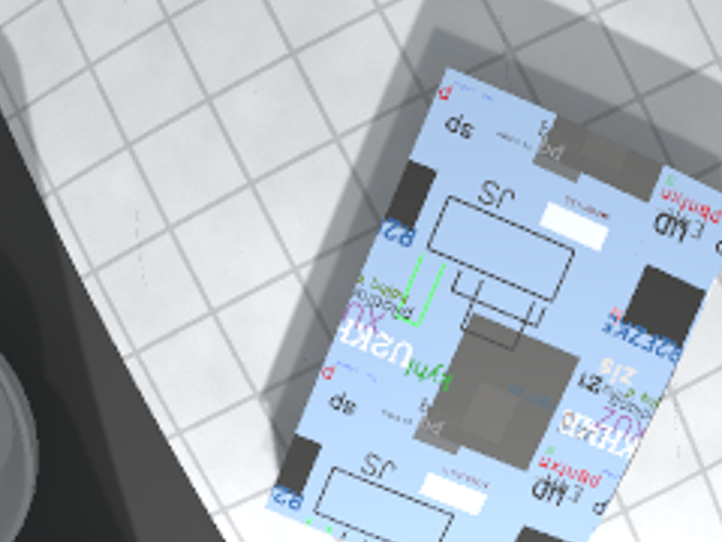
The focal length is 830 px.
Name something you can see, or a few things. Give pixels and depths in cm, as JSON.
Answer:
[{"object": "book", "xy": [503, 344], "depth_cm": 29.4}]

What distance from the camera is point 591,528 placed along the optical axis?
0.299 metres

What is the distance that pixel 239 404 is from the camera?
32.6 centimetres

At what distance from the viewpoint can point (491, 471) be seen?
0.299 metres

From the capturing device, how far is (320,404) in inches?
11.85

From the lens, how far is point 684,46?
29.9cm

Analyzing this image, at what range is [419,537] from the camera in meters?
0.304
